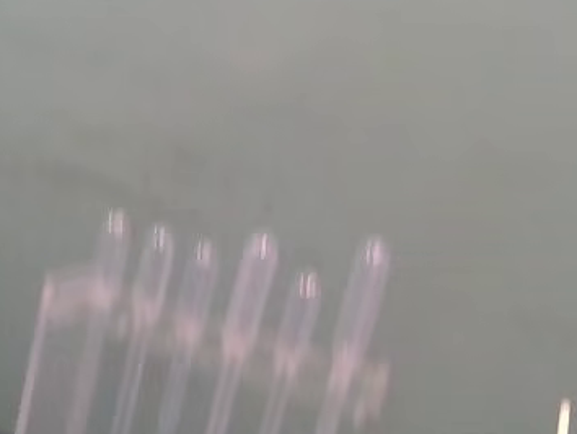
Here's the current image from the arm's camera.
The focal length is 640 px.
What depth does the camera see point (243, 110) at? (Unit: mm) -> 690 millimetres.
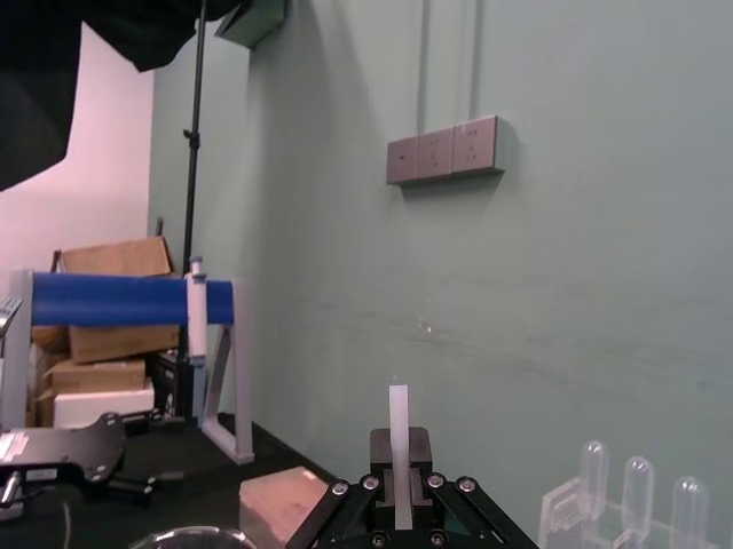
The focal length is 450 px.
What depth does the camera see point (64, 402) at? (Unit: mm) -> 1535 millimetres.
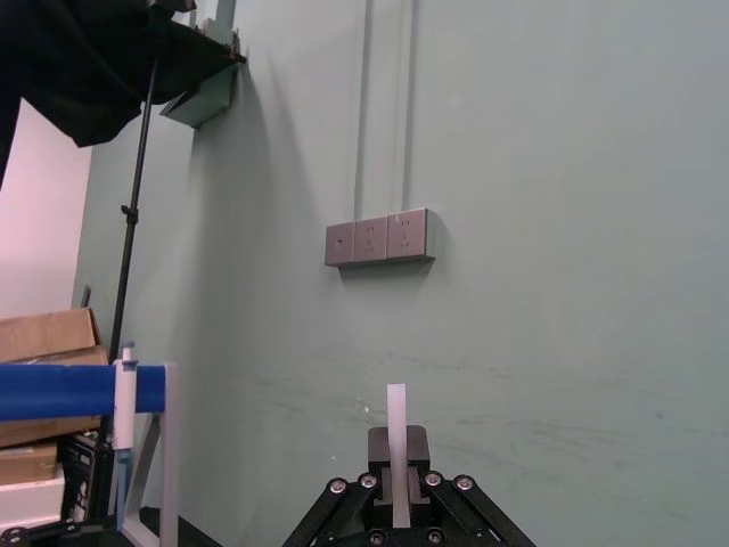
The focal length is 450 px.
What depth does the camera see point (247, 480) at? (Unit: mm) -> 1113 millimetres.
